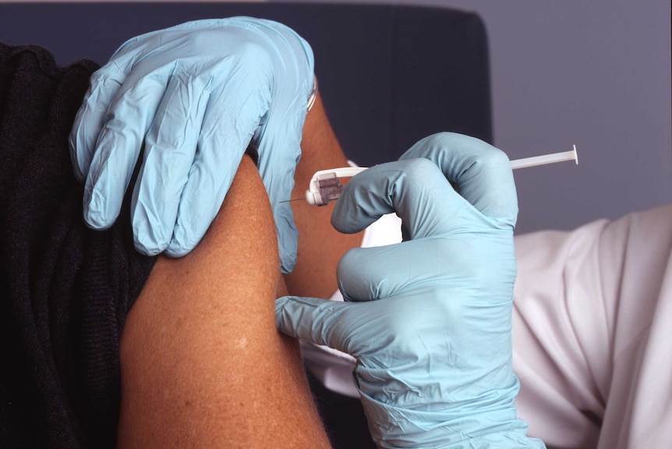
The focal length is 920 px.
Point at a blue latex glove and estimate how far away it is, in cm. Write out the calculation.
Location: (192, 127)
Endpoints: (84, 214), (304, 40)
Span in the image = sqrt((304 - 84)^2 + (214 - 40)^2) = 280 px
True span ≈ 13.7 cm
Depth = focal length * true span / span in the image = 920 * 13.7 / 280 = 45.0 cm
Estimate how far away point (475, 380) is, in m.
0.418
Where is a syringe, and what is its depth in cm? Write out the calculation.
Location: (333, 185)
Endpoints: (307, 190), (576, 155)
Span in the image = sqrt((576 - 307)^2 + (190 - 155)^2) = 271 px
True span ≈ 13.3 cm
Depth = focal length * true span / span in the image = 920 * 13.3 / 271 = 45.2 cm
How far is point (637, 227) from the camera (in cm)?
54.4
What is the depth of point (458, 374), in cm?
41.4
